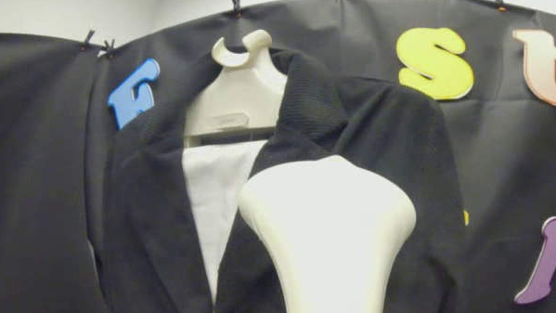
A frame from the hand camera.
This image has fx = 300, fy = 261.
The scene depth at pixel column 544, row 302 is 48.2 centimeters.
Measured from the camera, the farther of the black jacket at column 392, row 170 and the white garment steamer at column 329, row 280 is the black jacket.
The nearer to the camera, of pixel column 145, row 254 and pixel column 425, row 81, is pixel column 145, row 254.
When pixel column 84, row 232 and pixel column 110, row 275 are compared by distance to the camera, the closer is pixel column 110, row 275.
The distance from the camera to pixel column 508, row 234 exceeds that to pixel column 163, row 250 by 28.4 centimeters.
